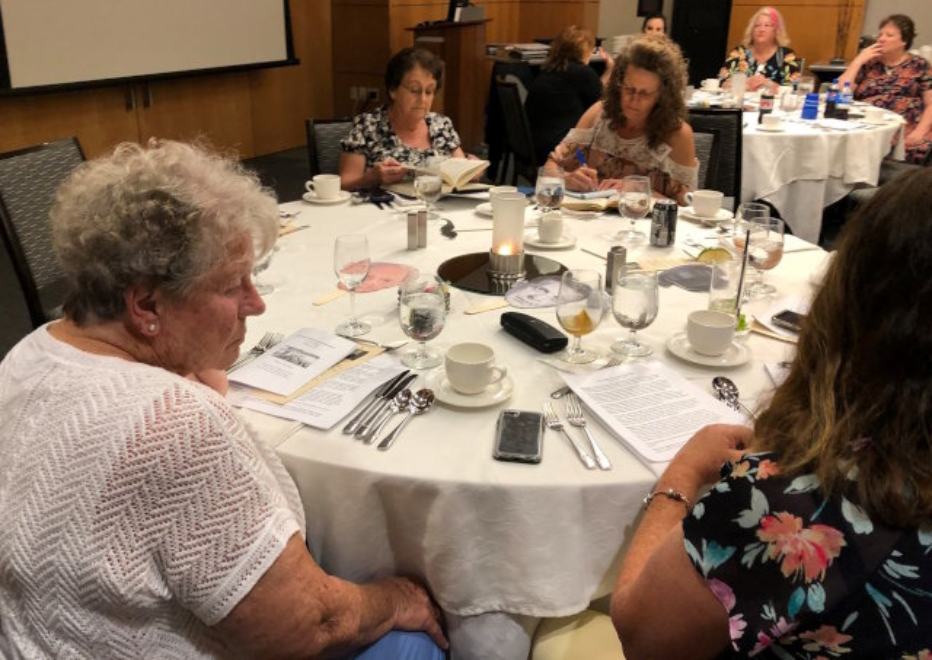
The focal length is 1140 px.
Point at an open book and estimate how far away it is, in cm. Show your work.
Position in the image: (450, 177)
Opposite edges: (386, 188), (485, 169)
Size in pixels = sqrt((485 - 386)^2 + (188 - 169)^2) = 101 px
Real size: about 27.1 cm
Depth = focal length * real size / size in pixels = 1140 * 27.1 / 101 = 305.9 cm
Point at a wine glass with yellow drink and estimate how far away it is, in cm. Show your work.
Position in the image: (580, 311)
Opposite edges: (577, 363), (581, 271)
Size in pixels = sqrt((581 - 577)^2 + (363 - 271)^2) = 92 px
Real size: about 16.3 cm
Depth = focal length * real size / size in pixels = 1140 * 16.3 / 92 = 202.0 cm
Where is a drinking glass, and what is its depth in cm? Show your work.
Position in the image: (351, 276)
Opposite edges: (350, 233), (353, 335)
Size in pixels = sqrt((353 - 350)^2 + (335 - 233)^2) = 102 px
Real size: about 19.8 cm
Depth = focal length * real size / size in pixels = 1140 * 19.8 / 102 = 221.3 cm
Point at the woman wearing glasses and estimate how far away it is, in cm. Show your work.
Position in the image: (635, 126)
Opposite edges: (607, 188), (672, 41)
Size in pixels = sqrt((672 - 607)^2 + (188 - 41)^2) = 161 px
Real size: about 47.2 cm
Depth = focal length * real size / size in pixels = 1140 * 47.2 / 161 = 334.2 cm
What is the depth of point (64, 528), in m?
1.492
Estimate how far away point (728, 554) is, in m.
1.426
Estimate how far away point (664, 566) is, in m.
1.486
